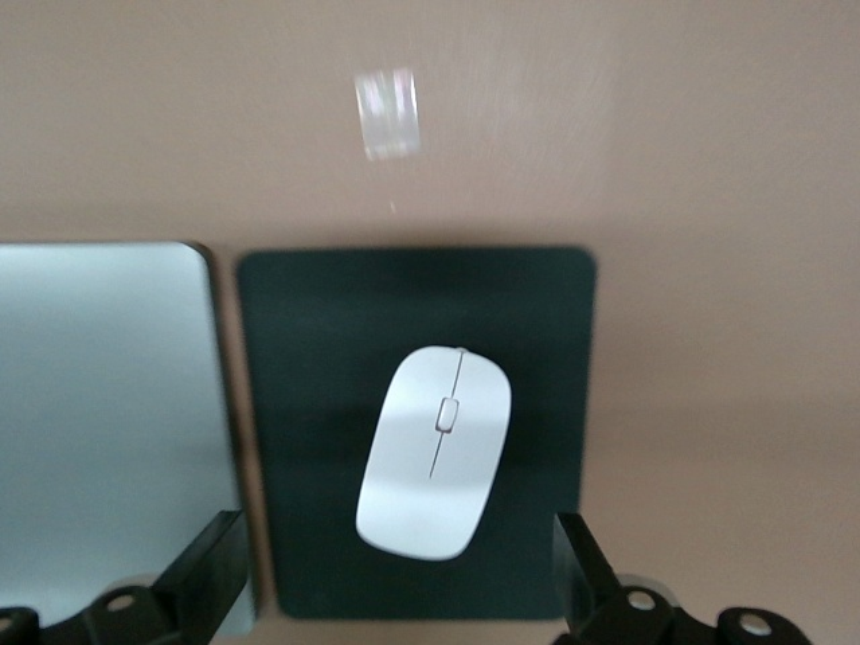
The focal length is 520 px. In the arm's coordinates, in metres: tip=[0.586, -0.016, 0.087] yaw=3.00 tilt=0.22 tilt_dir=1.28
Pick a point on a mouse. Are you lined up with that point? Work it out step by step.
Mouse: pixel (433, 450)
Going straight down, the gripper lands at: (417, 407)
Error right in the picture ≈ 0.007 m
Error up in the picture ≈ -0.021 m
Picture right, in the arm's axes = (cos(yaw), sin(yaw)) = (cos(3.00), sin(3.00)) = (-0.990, 0.141)
Picture up, in the arm's axes = (-sin(yaw), cos(yaw)) = (-0.141, -0.990)
Move = error right * picture right + error up * picture up = 0.007 * (-0.990, 0.141) + (-0.021) * (-0.141, -0.990) = (-0.004, 0.022) m
Goal = tip + move = (0.586, -0.016) + (-0.004, 0.022) = (0.582, 0.006) m
Distance to move = sqrt((-0.004)^2 + 0.022^2) = 0.022 m
Lined up (within 0.02 m)? 0.022 >= 0.02, so no
